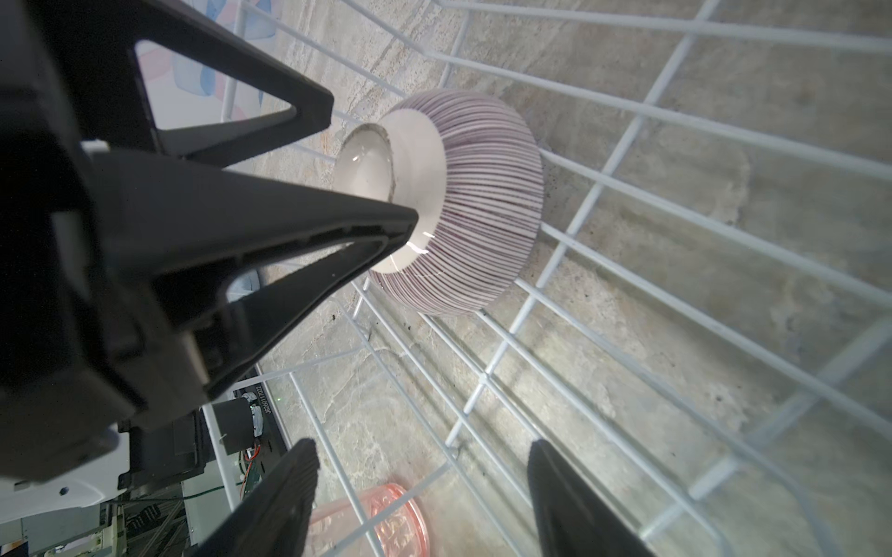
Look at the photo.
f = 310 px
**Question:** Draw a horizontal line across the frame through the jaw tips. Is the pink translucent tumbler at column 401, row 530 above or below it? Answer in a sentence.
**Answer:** In the frame, the pink translucent tumbler at column 401, row 530 is below the jaw tips.

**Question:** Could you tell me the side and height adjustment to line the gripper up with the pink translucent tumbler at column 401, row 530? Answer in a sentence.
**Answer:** To point right at the pink translucent tumbler at column 401, row 530, I need to shift 0.014 m to the left and 0.177 m down.

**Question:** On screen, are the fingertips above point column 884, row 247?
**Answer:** No.

